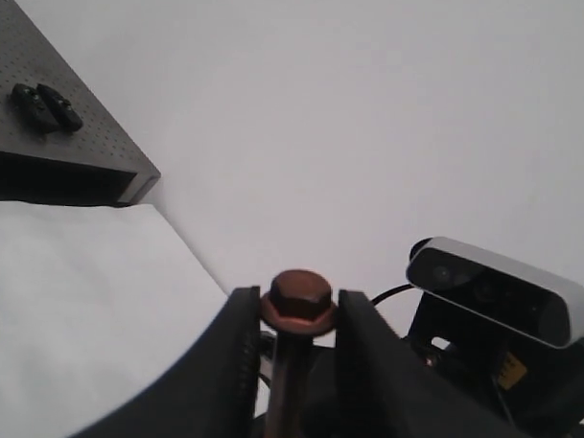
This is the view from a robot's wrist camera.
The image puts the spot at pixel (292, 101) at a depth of 29.9 inches.
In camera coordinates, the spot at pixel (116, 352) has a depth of 21.6 inches.
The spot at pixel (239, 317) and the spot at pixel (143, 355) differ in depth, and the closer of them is the spot at pixel (239, 317).
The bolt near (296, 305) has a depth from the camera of 4.5 inches.
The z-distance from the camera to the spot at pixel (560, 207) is 25.0 inches.
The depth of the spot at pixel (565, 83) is 24.7 inches.
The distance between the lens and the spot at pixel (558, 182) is 25.0 inches.
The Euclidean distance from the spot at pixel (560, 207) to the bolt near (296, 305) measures 24.9 inches.
